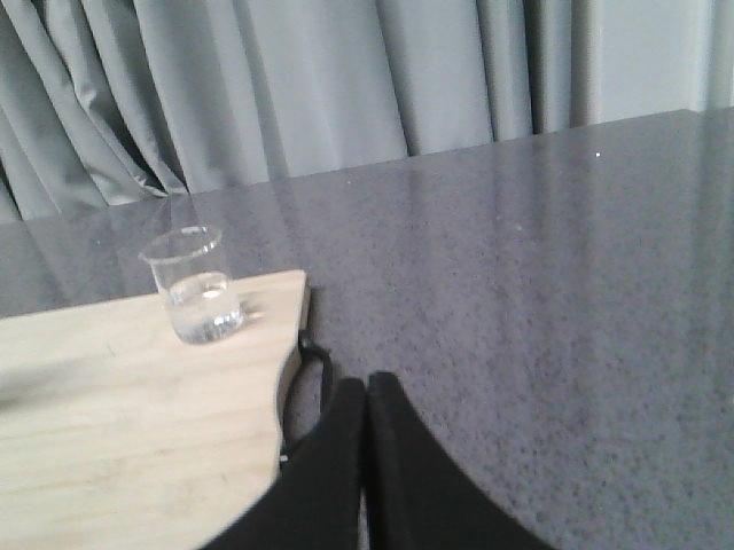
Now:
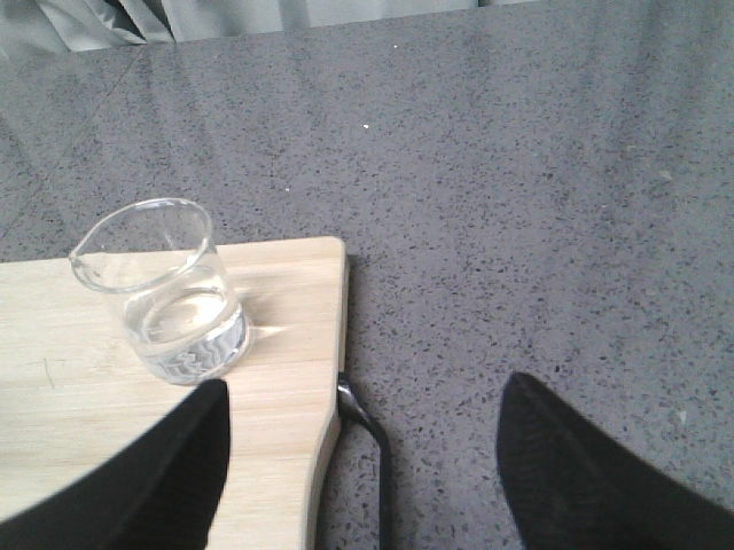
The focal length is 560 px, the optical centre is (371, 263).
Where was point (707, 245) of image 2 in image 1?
[538, 258]
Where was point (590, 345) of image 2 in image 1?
[460, 310]
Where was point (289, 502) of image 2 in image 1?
[266, 379]
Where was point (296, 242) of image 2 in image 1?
[274, 275]
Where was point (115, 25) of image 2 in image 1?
[146, 184]
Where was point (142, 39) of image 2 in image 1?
[165, 193]
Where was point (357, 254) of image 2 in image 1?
[316, 286]
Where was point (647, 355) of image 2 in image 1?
[493, 310]
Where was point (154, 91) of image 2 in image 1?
[174, 221]
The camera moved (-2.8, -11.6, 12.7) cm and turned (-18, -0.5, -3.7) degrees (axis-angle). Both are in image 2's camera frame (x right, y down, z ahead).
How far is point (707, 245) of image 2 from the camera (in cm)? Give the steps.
Same point in image 1: (538, 258)
Lens distortion: small
Without the rotation = (538, 258) rotated by (18, 0.5, 3.7) degrees = (558, 87)
Disparity in y = 87 - 245 = -158 px
Pixels from centre = 87 - 263 = -176 px
Depth = (focal length · move down - pixels from centre · move ahead) / disparity = (560 · (-11.6) - (-176) · 12.7) / (-158) = (-6496 - (-2235.2)) / (-158) = -4260.8 / (-158) = 27.0 cm
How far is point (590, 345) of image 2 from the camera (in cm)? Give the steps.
Same point in image 1: (460, 310)
Lens distortion: small
Without the rotation = (460, 310) rotated by (18, 0.5, 3.7) degrees = (470, 138)
Disparity in y = 138 - 345 = -207 px
Pixels from centre = 138 - 263 = -125 px
Depth = (focal length · move down - pixels from centre · move ahead) / disparity = (560 · (-11.6) - (-125) · 12.7) / (-207) = (-6496 - (-1587.5)) / (-207) = -4908.5 / (-207) = 23.7 cm
